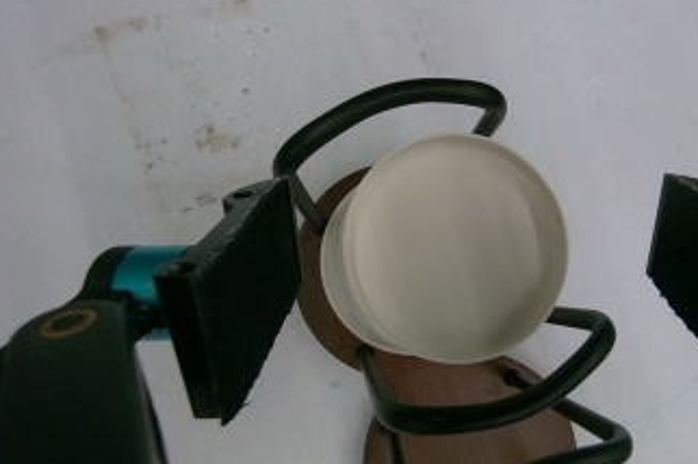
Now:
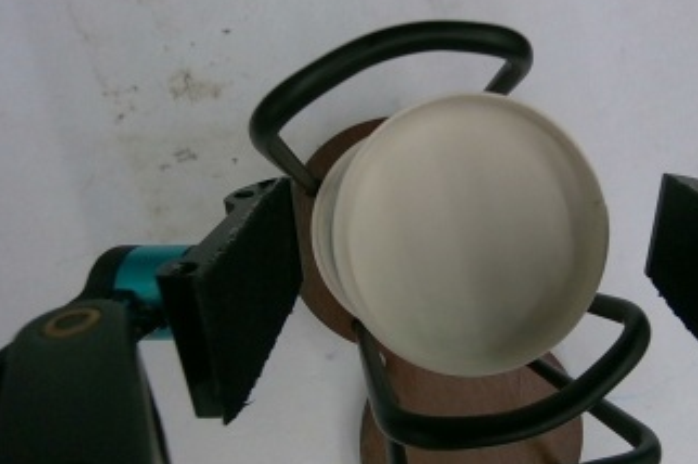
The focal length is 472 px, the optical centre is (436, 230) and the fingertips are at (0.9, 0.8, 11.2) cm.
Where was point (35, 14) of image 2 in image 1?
[82, 79]
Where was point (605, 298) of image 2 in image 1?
[577, 310]
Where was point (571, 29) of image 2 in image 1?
[551, 84]
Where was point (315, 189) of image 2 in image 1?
[322, 227]
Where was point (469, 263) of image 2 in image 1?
[455, 270]
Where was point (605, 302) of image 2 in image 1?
[577, 313]
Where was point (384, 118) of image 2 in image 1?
[384, 155]
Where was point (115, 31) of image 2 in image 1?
[150, 92]
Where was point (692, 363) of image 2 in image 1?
[682, 390]
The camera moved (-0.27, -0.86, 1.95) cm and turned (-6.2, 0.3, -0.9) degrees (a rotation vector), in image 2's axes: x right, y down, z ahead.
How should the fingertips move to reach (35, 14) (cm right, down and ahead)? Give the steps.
In image 1: (82, 79)
Lens distortion: small
With the camera's turn undone = (82, 79) rotated by (6.2, -0.3, 0.9) degrees = (66, 14)
Parallax in x = 66 - 35 = 31 px
Pixels from centre = 66 - 436 = -370 px
Depth = (focal length * move right - pixels from centre * move ahead) / parallax = (472 * (-0.27) - (-370) * 1.95) / 31 = (-127.44 - (-721.5)) / 31 = 594.06 / 31 = 19.2 cm
Right of the camera = (x - centre x) * depth / focal length = (35 - 436) * 19.2 / 472 = -16.3 cm
Down from the camera = (y - centre y) * depth / focal length = (14 - 230) * 19.2 / 472 = -8.8 cm
Offset = (right, down, depth) - fingertips = (-16.3, -8.8, 19.2) - (0.9, 0.8, 11.2) = (-17.2, -9.6, 8.0) cm
Would closing now pinch that exact spot? no
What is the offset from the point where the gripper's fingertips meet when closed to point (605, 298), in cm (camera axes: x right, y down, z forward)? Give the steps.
In image 1: (577, 310)
Lens distortion: small
With the camera's turn undone = (577, 310) rotated by (6.2, -0.3, 0.9) degrees = (572, 260)
Parallax in y = 260 - 298 = -38 px
Pixels from centre = 260 - 230 = 30 px
Depth = (focal length * move down - pixels from centre * move ahead) / parallax = (472 * (-0.86) - 30 * 1.95) / (-38) = (-405.92 - 58.5) / (-38) = -464.42 / (-38) = 12.2 cm
Right of the camera = (x - centre x) * depth / focal length = (605 - 436) * 12.2 / 472 = 4.4 cm
Down from the camera = (y - centre y) * depth / focal length = (298 - 230) * 12.2 / 472 = 1.8 cm
Offset = (right, down, depth) - fingertips = (4.4, 1.8, 12.2) - (0.9, 0.8, 11.2) = (3.5, 1.0, 1.0) cm
Would closing now pinch that exact spot? maybe
